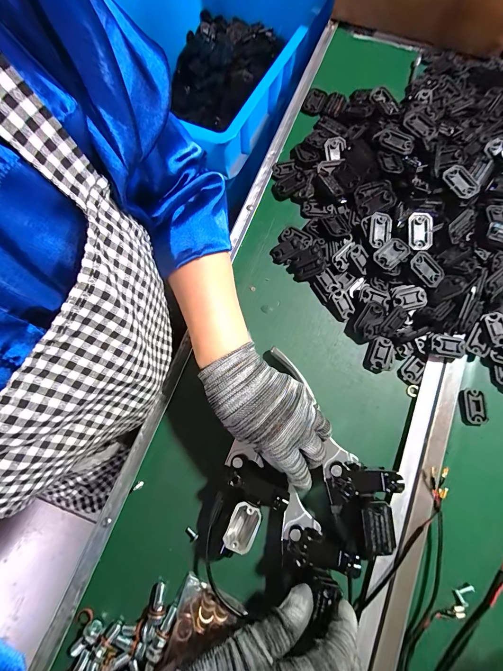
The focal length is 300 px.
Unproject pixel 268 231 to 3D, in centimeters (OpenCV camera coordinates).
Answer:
(2.1, -13.2, 37.7)

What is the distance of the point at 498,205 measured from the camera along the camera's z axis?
1.148 feet

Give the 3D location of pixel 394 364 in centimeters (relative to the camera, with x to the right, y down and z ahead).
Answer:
(16.1, 3.3, 33.4)

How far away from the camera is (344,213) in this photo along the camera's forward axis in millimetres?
369

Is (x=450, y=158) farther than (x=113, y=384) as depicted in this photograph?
Yes

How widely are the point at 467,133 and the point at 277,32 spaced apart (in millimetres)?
630

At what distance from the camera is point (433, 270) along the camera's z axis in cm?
33.7

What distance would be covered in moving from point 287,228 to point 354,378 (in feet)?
0.653

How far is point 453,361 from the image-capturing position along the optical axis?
12.82 inches

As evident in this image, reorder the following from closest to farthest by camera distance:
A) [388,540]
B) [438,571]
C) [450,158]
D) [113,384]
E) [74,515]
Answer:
[113,384] → [388,540] → [438,571] → [450,158] → [74,515]

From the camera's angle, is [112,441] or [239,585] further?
[112,441]

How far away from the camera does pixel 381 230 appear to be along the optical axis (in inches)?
13.74

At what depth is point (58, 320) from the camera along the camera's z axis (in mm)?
171

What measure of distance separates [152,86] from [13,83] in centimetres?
9.4

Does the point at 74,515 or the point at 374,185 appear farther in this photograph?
the point at 74,515

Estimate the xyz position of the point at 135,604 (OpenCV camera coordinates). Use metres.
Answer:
(-0.111, 0.259, 0.285)

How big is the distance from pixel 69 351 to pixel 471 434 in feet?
1.248

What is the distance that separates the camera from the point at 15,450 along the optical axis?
18.7 centimetres

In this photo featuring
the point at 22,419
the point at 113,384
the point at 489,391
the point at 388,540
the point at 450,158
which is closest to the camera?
the point at 22,419

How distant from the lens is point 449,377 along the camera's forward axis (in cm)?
32.4

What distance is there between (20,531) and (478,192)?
4.636 ft

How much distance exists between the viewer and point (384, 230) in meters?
0.350

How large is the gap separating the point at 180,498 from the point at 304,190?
1.264ft
